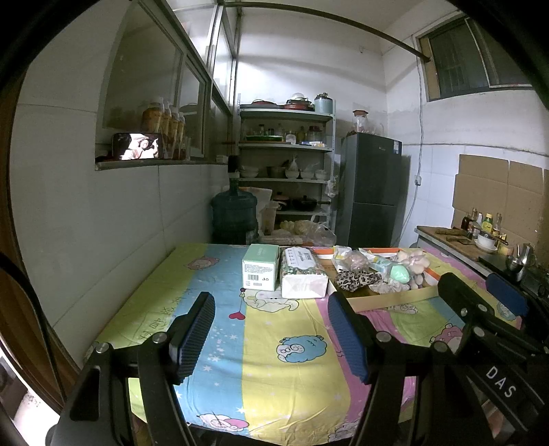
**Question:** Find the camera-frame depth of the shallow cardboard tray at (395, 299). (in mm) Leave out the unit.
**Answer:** 345

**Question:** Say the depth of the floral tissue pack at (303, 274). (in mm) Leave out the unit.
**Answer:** 375

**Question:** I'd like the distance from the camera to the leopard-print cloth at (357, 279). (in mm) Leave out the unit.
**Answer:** 403

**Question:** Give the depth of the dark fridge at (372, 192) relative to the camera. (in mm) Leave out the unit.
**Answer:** 1968

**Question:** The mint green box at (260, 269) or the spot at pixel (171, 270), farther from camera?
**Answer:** spot at pixel (171, 270)

